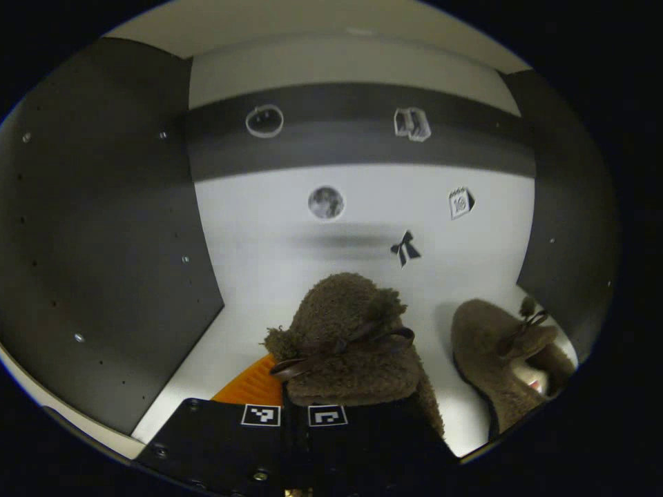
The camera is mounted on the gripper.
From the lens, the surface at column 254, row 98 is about 0.185 meters away.
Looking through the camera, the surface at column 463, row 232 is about 0.263 meters away.
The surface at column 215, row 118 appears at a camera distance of 0.190 meters.
